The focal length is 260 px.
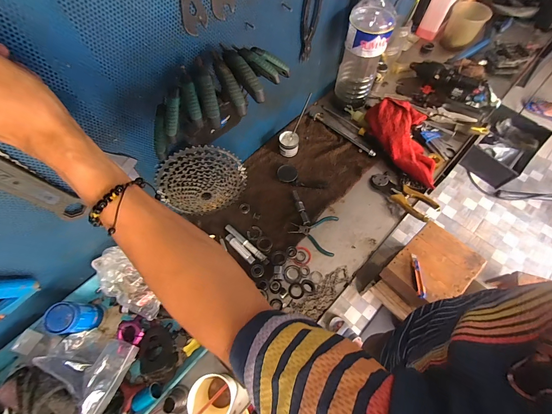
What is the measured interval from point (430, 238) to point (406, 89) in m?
0.62

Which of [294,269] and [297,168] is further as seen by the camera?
[297,168]

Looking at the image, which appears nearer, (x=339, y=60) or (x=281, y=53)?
(x=281, y=53)

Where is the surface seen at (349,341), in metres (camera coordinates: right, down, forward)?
(0.060, 0.111, 0.212)

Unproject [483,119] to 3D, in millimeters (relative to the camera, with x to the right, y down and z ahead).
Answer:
(604, -254, 748)

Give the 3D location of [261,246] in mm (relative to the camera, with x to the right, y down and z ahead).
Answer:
(-34, 95, 614)

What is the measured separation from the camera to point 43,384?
43.1cm

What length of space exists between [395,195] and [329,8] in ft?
1.53

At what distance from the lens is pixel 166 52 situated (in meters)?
0.40

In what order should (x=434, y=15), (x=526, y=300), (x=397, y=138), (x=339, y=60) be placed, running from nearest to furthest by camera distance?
(x=526, y=300) < (x=397, y=138) < (x=339, y=60) < (x=434, y=15)

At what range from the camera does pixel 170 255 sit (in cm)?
24.7

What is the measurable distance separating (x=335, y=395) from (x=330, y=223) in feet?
1.59

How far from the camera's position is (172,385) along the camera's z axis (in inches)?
19.53

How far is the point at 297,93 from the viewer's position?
73.4cm

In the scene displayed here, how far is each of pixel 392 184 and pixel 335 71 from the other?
0.39 meters

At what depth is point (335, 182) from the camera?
2.282 feet

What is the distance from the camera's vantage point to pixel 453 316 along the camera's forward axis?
0.47 m

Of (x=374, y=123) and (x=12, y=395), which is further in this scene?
(x=374, y=123)

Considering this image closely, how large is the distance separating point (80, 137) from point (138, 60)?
0.20 metres

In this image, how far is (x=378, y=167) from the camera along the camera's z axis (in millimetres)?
707

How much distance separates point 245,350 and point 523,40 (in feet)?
4.87

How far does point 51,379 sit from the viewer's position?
1.444 ft

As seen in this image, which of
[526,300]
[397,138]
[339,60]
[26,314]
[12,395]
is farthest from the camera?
[339,60]
